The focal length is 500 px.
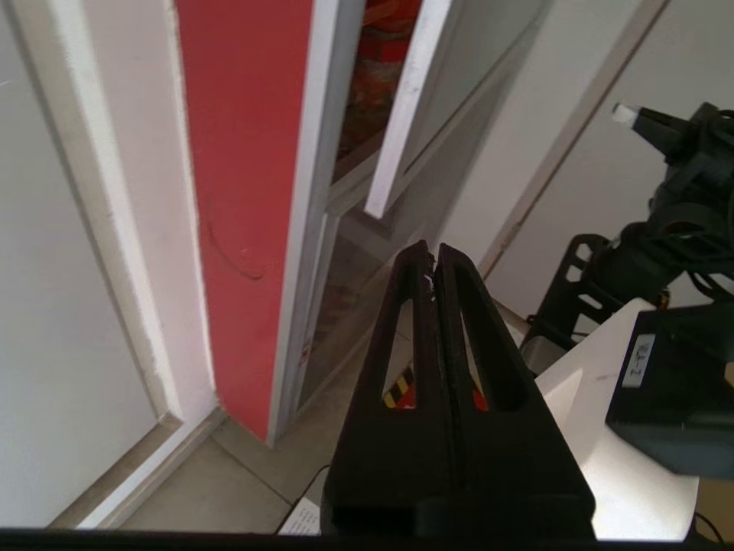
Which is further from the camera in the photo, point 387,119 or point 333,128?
point 387,119

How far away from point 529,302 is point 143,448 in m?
1.008

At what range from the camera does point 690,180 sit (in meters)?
0.460

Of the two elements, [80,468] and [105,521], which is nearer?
[80,468]

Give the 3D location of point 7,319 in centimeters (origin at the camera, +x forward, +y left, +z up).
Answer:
(56.7, 40.0, -4.9)

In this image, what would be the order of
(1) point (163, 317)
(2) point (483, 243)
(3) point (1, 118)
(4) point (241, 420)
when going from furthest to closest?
(2) point (483, 243) → (4) point (241, 420) → (1) point (163, 317) → (3) point (1, 118)

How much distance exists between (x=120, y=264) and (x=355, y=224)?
1.035 feet

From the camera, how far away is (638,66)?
2.861 feet

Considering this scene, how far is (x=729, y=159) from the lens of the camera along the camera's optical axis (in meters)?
0.443

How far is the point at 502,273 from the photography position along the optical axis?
4.356ft

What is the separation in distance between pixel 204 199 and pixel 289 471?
0.887 m

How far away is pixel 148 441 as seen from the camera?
1.018 metres

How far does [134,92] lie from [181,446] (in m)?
0.846

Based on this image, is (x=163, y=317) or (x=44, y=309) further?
(x=163, y=317)

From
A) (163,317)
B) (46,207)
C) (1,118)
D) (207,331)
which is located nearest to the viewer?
(1,118)

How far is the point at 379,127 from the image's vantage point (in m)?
0.691

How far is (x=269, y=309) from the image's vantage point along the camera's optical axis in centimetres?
72.3

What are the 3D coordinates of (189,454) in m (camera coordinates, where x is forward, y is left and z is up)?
(1.146, 0.404, -0.409)

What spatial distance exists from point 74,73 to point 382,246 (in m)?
0.526

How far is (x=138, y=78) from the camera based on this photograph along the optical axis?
19.72 inches

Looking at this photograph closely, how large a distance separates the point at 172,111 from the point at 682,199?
0.546 meters

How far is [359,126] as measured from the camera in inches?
26.46

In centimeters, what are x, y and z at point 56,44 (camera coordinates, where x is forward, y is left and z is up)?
(44.8, 27.3, 20.3)
